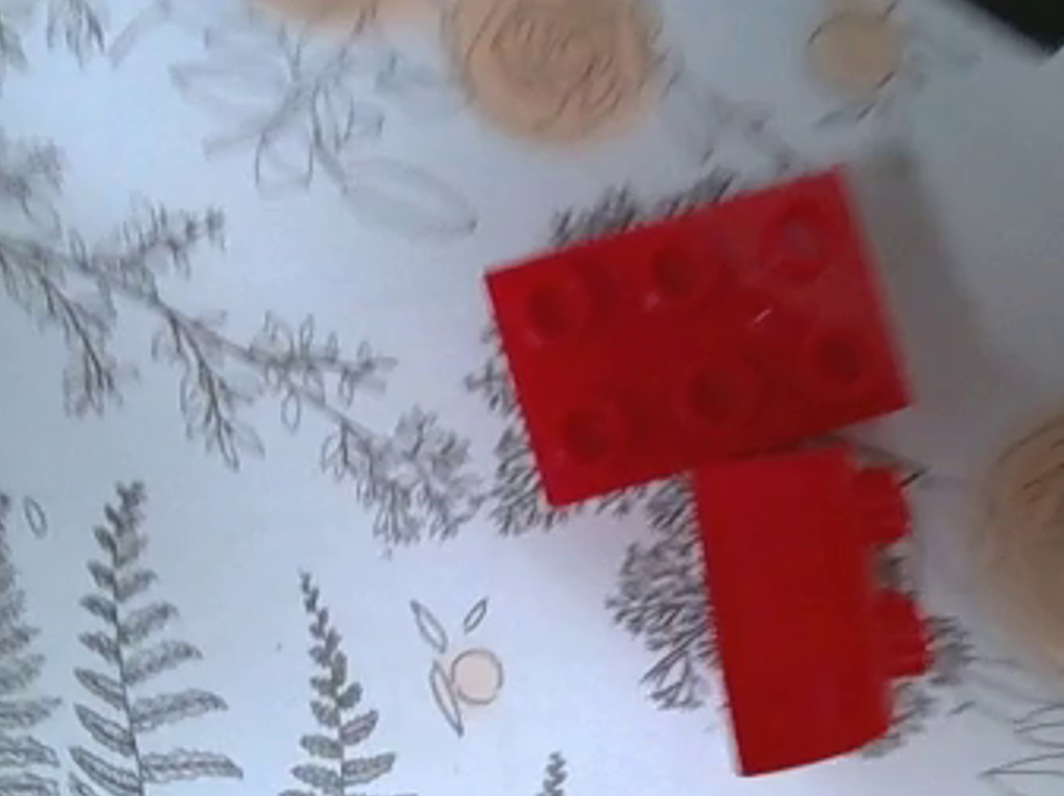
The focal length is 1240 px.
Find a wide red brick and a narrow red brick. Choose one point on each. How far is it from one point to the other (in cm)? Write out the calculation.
Wide red brick: at (696, 330), depth ≈ 15.5 cm
Narrow red brick: at (816, 604), depth ≈ 15.0 cm
Difference in the image plane ≈ 3.7 cm
Depth difference = 15.5 - 15.0 = 0.5 cm
Total distance = √(difference in the image plane² + depth difference²) = √(3.7² + 0.5²) = 3.7 cm
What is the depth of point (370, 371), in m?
0.176
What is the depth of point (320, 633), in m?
0.174
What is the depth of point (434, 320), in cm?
17.6
